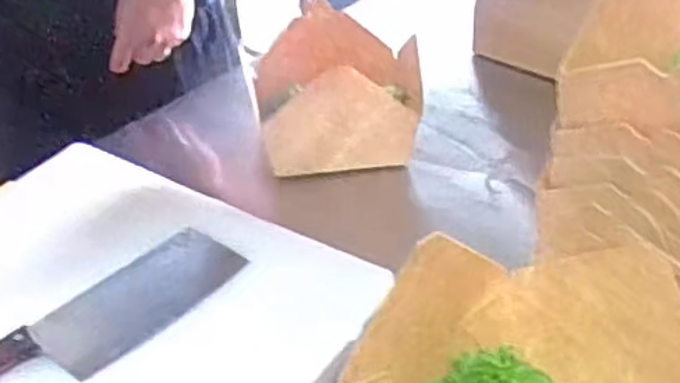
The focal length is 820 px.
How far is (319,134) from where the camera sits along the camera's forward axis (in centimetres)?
88.1

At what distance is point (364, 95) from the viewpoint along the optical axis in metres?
0.852

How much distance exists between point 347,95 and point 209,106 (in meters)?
0.356

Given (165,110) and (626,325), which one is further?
(165,110)

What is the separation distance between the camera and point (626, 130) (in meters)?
0.395

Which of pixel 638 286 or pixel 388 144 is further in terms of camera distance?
pixel 388 144

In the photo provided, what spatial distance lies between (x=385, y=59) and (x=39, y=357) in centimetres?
51.3

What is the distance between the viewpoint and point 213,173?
3.866ft

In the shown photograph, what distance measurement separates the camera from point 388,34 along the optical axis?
1.218m

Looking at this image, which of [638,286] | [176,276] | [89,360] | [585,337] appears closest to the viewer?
[638,286]

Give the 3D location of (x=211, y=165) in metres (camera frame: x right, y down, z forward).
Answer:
(-0.185, -0.038, 1.174)

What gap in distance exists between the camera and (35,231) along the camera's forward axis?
0.901 meters

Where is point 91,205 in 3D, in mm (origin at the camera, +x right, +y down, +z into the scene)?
(-284, 16, 936)

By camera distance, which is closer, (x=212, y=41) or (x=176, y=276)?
(x=176, y=276)

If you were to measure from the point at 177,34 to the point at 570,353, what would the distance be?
665 mm

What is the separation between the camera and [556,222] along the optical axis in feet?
1.608

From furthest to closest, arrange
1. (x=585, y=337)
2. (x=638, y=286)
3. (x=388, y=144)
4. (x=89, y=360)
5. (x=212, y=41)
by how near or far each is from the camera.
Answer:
(x=212, y=41)
(x=388, y=144)
(x=89, y=360)
(x=585, y=337)
(x=638, y=286)

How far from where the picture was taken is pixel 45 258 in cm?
88.6

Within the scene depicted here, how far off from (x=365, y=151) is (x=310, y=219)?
141 millimetres

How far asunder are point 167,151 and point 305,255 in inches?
16.38

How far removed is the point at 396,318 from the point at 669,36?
0.239 m

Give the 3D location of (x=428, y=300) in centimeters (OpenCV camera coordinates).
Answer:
(5.1, 6.3, 47.4)

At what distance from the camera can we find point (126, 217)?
3.065ft
